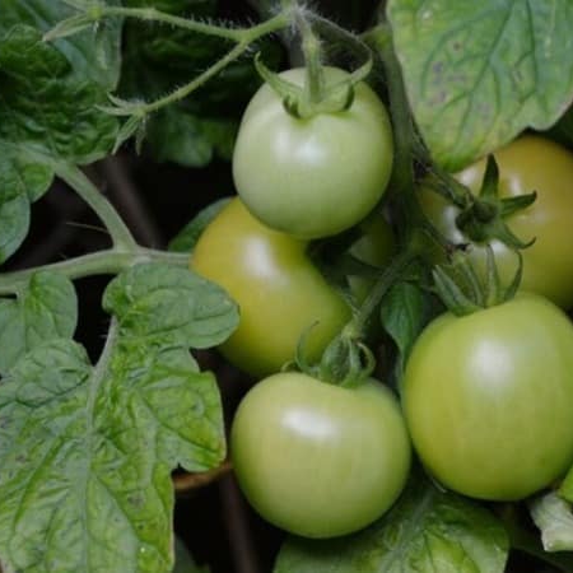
Query: Estimate the distance from the camera to the tomato calyx at column 313, row 96.
A: 220.5 centimetres B: 72.0 centimetres C: 126.0 centimetres
Result: B
Query: Tell me the distance between the camera and the large green tomato at column 498, row 397.
A: 71.9 centimetres B: 34.3 centimetres
Result: A
Query: Estimate the camera's range to the tomato cluster.
A: 105.7 centimetres B: 72.7 centimetres
Result: B
Query: Depth of the plant stem at column 218, row 65 from the viewer?
A: 157.5 centimetres B: 73.8 centimetres
Result: B
Query: Say whether pixel column 381, row 447 is located less than 30 centimetres from the camera that shot this.
A: No B: Yes
Result: A
Query: What's the depth of pixel column 359, row 406 in this frame?
A: 343.5 centimetres B: 206.3 centimetres C: 74.4 centimetres D: 123.9 centimetres
Result: C
